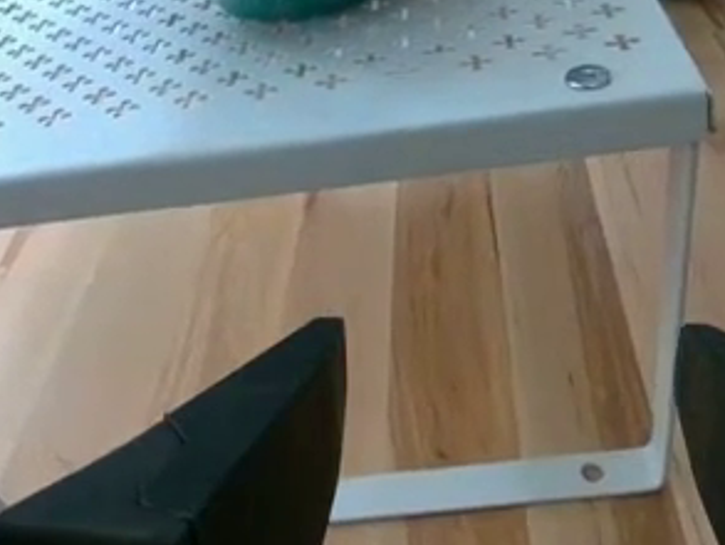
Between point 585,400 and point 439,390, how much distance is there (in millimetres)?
50

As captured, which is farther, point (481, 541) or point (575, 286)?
point (575, 286)

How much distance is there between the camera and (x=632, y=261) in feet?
1.013

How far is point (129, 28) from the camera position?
0.219 meters

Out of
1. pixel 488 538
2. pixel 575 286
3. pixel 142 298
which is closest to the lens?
pixel 488 538

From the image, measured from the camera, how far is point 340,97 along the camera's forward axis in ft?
0.556

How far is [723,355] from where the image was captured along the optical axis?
91 mm

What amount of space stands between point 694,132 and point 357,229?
21.9 cm

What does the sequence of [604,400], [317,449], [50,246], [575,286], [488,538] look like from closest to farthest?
[317,449] → [488,538] → [604,400] → [575,286] → [50,246]

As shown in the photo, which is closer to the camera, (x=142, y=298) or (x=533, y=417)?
(x=533, y=417)

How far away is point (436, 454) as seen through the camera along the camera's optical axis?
263 mm

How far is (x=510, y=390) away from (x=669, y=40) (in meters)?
0.146

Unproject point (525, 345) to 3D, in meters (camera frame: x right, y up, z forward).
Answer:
(0.060, -0.026, 0.289)

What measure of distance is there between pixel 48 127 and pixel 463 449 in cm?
15.7

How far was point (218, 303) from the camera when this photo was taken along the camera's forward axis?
13.36 inches

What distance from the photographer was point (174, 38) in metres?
0.209

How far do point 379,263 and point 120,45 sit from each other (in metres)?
0.155

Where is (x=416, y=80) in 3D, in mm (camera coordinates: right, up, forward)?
(12, 41, 169)

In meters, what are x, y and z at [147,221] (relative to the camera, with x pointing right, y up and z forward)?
(-0.101, 0.025, 0.394)

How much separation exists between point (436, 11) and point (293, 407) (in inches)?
5.47

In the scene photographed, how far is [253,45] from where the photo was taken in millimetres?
197

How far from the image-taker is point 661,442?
23.2 cm

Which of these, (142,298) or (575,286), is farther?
(142,298)
